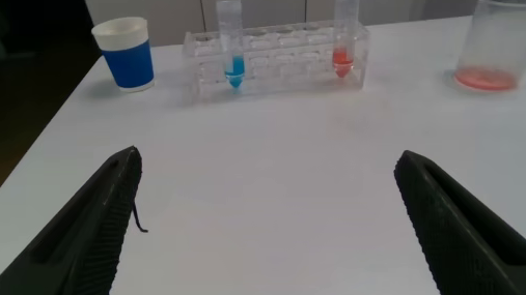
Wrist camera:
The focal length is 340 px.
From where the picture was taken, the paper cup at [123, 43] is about 45.5 cm away.
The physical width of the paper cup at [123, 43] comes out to 6.2 cm.
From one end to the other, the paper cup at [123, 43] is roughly 10.5 cm.
